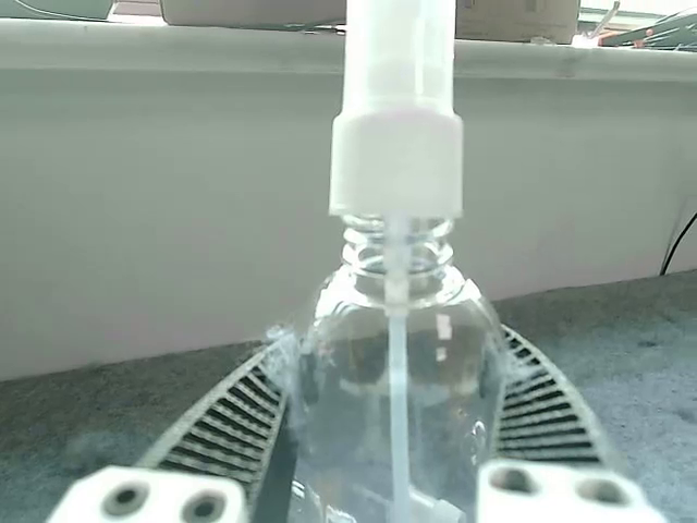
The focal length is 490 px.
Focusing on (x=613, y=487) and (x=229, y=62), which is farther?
(x=229, y=62)

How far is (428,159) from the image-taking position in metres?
0.088

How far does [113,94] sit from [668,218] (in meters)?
0.669

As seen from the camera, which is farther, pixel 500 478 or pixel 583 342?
pixel 583 342

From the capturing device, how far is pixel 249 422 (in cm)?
9.7

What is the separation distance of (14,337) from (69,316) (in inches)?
1.65

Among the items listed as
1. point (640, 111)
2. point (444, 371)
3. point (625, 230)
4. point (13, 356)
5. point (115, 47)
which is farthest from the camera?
point (625, 230)

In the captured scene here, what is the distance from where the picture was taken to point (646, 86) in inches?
22.09

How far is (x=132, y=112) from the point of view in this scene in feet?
1.218

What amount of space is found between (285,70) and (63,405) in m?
0.306

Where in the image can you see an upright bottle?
(381, 360)

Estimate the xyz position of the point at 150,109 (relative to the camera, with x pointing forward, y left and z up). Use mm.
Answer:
(375, 150, 115)

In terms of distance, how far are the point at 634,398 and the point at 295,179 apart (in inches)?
12.68

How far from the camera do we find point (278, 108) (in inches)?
16.20

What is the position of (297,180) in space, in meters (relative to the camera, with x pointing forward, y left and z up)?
(0.440, 0.045, 0.072)

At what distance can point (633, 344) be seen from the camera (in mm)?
440

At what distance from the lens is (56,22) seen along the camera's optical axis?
0.311 m

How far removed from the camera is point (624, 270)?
651 mm
